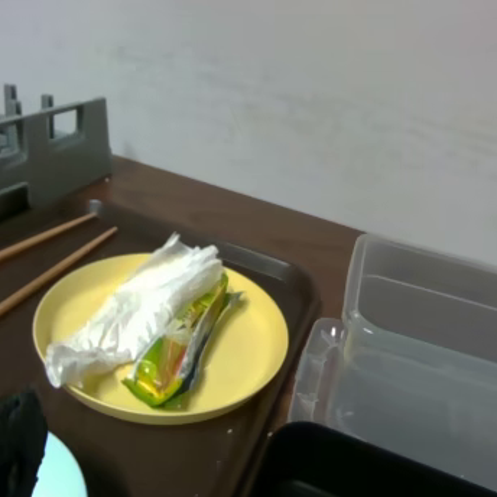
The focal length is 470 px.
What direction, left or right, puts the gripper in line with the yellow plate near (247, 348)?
left
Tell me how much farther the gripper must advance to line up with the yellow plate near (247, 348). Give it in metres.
0.227 metres
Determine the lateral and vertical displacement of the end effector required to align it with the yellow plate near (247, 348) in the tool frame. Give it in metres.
left by 0.019 metres / down by 0.142 metres
